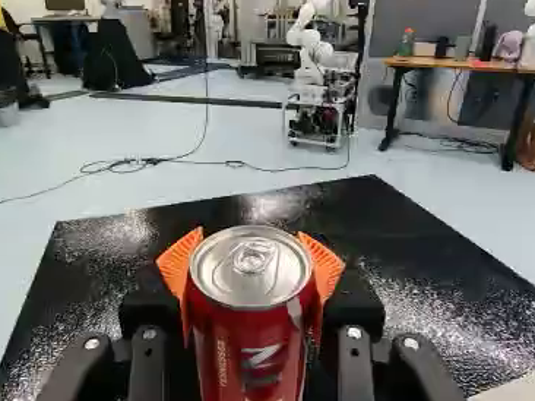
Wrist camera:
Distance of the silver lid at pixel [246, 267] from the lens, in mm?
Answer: 153mm.
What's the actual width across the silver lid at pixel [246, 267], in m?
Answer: 0.053m.
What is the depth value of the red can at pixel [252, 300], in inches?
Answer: 5.4in.
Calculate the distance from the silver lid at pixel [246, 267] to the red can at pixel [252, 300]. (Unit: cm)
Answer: 1.8cm.
